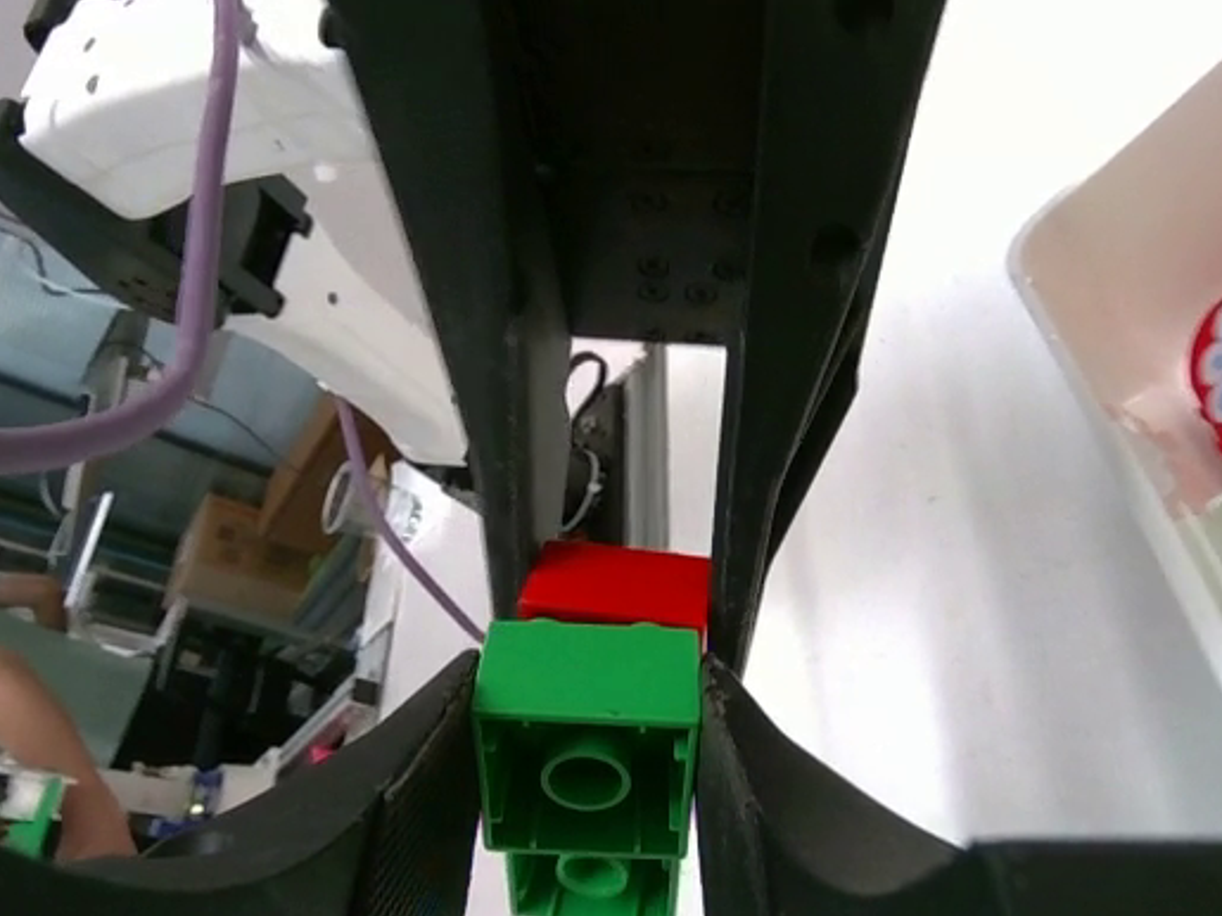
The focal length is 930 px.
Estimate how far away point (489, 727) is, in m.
0.134
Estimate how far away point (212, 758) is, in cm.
214.9
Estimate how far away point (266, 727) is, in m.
2.310
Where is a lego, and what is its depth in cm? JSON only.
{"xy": [580, 580], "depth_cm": 16.1}
